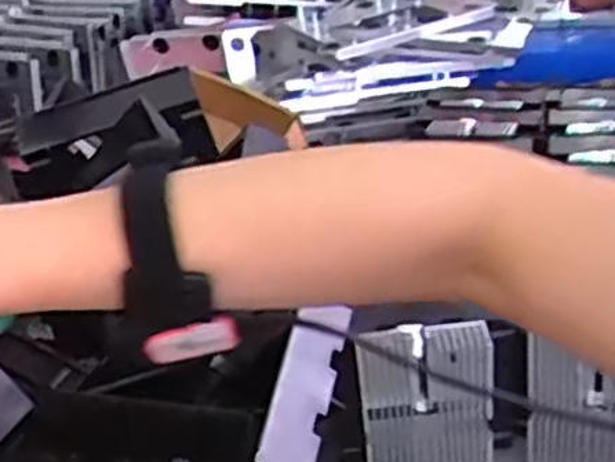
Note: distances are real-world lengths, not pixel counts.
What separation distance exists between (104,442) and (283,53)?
83.8cm

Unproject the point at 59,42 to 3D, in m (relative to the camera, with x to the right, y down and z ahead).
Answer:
(-0.386, -0.295, 1.381)

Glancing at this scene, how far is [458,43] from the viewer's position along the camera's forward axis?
110.9 cm

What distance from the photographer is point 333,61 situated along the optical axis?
1.12 m

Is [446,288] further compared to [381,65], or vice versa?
[381,65]

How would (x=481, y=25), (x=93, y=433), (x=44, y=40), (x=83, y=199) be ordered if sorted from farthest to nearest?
(x=44, y=40) → (x=481, y=25) → (x=93, y=433) → (x=83, y=199)

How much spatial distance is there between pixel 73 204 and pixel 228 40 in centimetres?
96.9

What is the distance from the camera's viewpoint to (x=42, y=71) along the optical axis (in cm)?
135.5

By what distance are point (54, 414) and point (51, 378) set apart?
3.4 centimetres

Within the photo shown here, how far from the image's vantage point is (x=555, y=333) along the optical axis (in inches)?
12.28

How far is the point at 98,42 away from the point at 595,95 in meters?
0.86

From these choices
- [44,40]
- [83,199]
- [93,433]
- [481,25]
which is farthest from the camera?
[44,40]

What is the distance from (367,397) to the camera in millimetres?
622

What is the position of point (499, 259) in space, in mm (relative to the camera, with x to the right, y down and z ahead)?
(73, 11, 326)

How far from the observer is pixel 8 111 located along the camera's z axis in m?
1.32

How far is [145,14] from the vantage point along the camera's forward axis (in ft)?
5.17

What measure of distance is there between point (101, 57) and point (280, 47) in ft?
1.27

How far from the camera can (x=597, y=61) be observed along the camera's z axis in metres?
1.25

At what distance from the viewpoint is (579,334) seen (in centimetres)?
30.7

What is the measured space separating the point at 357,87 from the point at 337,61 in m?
0.04

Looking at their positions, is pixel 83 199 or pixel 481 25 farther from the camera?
pixel 481 25

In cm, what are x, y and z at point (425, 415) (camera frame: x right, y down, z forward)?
(8.6, 13.4, 62.4)

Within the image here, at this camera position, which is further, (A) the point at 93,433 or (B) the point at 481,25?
(B) the point at 481,25
